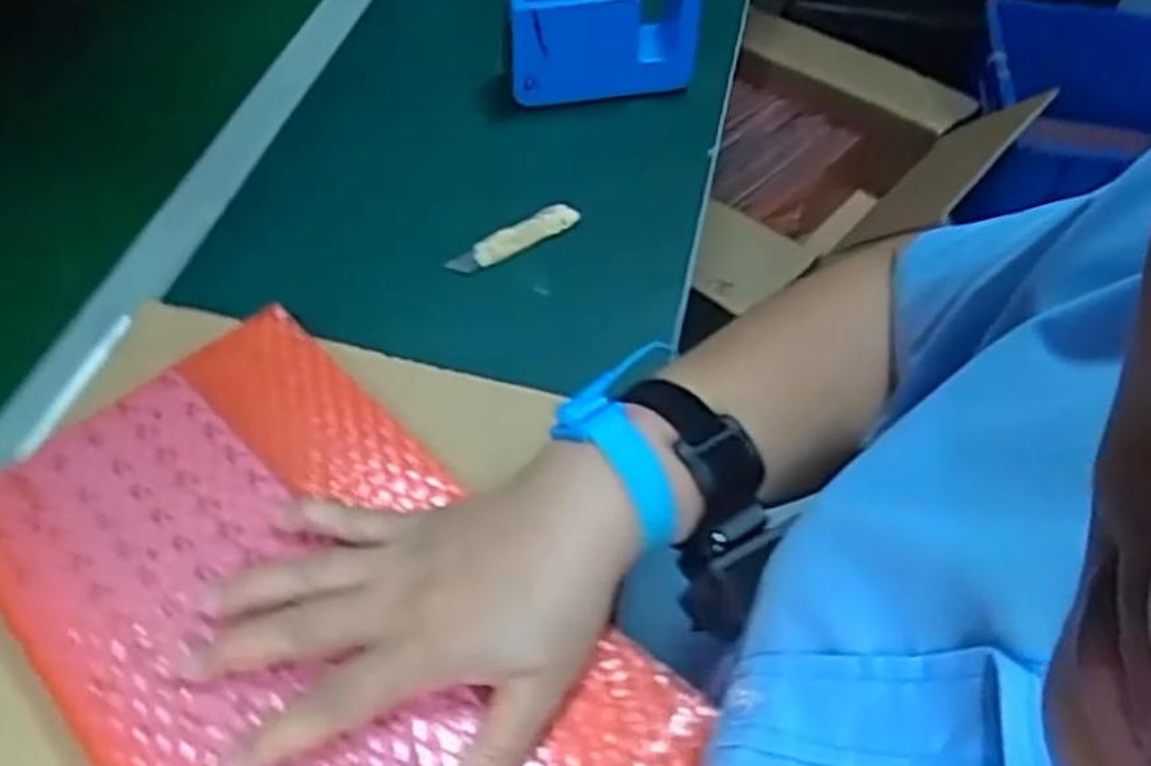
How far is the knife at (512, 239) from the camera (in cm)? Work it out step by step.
Opposite edges: (450, 270), (576, 209)
Physical span parallel to the image plane ≈ 8.6 cm
Span in the image = √((576 - 450)² + (270 - 209)²) = 140 px
Focal length ≈ 960 px
Distance = focal length × physical span / span in the image = 960 × 8.6 / 140 = 59.0 cm
